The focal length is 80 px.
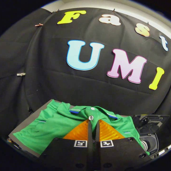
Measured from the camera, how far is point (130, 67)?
24.73 inches

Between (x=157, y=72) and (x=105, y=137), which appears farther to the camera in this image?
(x=157, y=72)

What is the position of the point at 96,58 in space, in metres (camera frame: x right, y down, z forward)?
(0.094, -0.276, 0.645)

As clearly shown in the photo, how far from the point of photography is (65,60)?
0.679 m

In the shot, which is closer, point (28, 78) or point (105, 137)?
point (105, 137)

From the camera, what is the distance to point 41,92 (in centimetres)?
84.8

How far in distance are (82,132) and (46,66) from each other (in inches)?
31.65

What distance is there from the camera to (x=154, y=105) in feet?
2.250

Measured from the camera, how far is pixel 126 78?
66.9cm

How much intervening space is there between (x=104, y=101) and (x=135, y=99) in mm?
343

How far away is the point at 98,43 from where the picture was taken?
1.954 ft

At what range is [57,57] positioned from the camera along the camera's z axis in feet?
2.212

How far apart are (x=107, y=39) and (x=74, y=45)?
30.2 cm

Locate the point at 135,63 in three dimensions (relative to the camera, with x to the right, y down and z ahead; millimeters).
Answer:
(468, -249, 602)

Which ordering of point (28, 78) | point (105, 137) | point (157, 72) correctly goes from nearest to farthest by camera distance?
point (105, 137) → point (157, 72) → point (28, 78)

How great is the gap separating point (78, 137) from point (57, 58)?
2.479ft

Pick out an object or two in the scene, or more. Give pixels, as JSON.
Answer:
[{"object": "black cloth wall", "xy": [12, 71]}, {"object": "grey flat counter", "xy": [23, 127]}]

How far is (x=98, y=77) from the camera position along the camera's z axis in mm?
709
